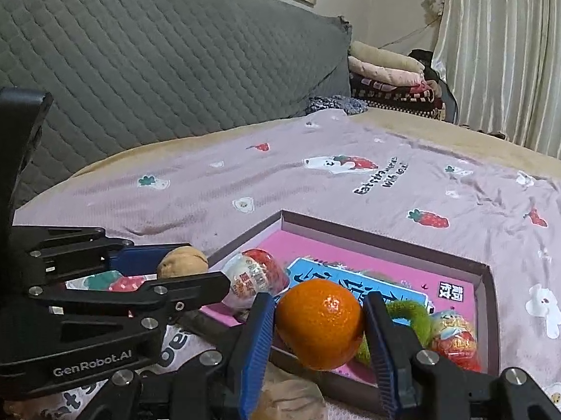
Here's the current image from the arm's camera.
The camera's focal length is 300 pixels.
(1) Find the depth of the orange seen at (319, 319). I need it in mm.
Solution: 105 mm
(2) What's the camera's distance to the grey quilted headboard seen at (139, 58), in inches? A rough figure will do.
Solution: 25 in
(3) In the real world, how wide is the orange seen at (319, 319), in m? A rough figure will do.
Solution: 0.03 m
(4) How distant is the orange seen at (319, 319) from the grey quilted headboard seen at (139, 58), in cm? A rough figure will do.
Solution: 89 cm
